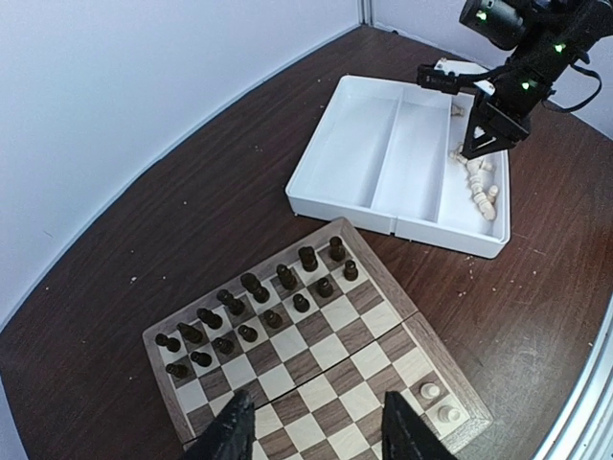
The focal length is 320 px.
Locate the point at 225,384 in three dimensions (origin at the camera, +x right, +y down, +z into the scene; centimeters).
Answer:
(-9.3, 15.0, 30.3)

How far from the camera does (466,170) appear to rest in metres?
0.418

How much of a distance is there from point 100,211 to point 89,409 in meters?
0.340

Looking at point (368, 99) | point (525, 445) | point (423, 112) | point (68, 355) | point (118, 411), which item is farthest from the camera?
point (368, 99)

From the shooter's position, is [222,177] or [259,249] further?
[222,177]

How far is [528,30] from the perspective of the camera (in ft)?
0.738

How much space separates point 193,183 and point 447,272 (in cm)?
39.2

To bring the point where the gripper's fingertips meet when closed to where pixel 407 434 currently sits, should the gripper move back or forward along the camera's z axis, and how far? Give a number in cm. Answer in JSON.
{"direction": "back", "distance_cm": 2.6}

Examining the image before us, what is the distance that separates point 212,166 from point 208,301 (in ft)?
0.791

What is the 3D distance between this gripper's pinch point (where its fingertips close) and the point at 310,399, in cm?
21.8

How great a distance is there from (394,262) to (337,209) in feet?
0.299

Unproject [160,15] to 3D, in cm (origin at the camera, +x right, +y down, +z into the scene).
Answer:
(-25.0, -36.1, 39.3)

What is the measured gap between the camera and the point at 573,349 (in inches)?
11.08

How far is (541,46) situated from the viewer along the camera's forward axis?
0.741 ft

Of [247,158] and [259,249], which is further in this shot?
[247,158]

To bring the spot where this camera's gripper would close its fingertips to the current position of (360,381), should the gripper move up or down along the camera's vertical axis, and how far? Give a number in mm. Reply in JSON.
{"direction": "down", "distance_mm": 84}

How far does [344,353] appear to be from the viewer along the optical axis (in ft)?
1.000

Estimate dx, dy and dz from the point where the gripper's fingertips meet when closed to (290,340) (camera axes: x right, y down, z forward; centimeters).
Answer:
(-2.7, 5.0, 22.5)

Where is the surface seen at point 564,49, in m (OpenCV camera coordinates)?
(0.243, -0.185, 0.212)

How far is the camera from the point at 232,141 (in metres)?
0.518

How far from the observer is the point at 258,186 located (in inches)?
18.03

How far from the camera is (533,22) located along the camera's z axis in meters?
0.216

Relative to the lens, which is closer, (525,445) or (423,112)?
(525,445)

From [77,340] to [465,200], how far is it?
590 mm

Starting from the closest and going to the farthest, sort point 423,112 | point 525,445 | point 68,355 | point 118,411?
point 525,445, point 118,411, point 68,355, point 423,112

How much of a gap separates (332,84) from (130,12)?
1.252 ft

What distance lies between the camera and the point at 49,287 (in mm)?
431
